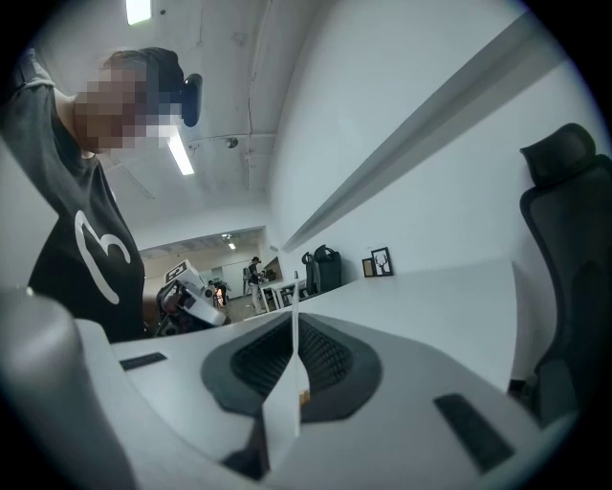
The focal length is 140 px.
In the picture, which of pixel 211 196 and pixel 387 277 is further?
pixel 211 196

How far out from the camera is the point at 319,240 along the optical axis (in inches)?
69.09

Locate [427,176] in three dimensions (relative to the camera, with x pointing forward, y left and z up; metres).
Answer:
(0.546, -0.619, 0.340)

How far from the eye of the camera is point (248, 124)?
1.520m

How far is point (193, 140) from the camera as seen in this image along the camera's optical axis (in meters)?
1.573

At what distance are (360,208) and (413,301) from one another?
2.557 ft

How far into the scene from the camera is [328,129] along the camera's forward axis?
35.89 inches

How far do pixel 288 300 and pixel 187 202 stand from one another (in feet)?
9.944

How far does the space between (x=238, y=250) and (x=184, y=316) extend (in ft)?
16.319

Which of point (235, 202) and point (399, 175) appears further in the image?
point (235, 202)

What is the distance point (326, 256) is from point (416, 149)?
1.062 meters

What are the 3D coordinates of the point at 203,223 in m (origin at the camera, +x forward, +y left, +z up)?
(2.758, 2.161, 0.468)

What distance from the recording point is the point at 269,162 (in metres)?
2.489

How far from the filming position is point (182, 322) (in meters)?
0.189

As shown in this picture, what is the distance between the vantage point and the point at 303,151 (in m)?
1.317

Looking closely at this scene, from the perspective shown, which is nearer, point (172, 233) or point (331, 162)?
point (331, 162)

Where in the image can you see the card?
(284,403)

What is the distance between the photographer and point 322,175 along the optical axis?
113.3 cm
